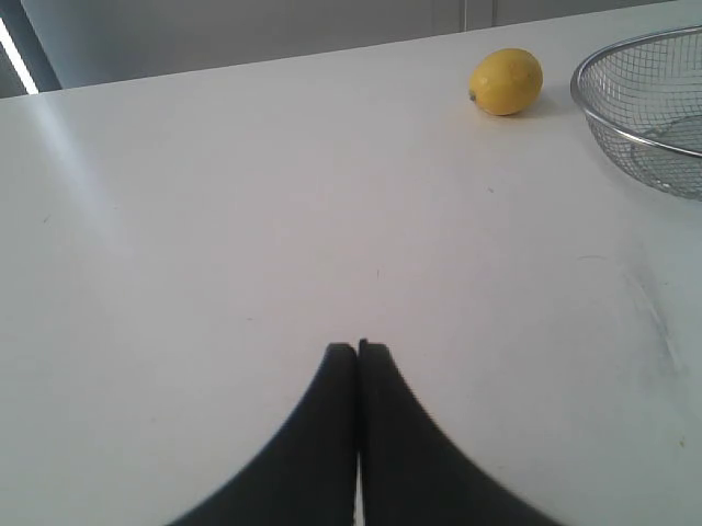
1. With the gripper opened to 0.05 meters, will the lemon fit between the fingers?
no
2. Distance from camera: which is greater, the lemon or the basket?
lemon
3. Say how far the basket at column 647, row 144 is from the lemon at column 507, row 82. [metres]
0.163
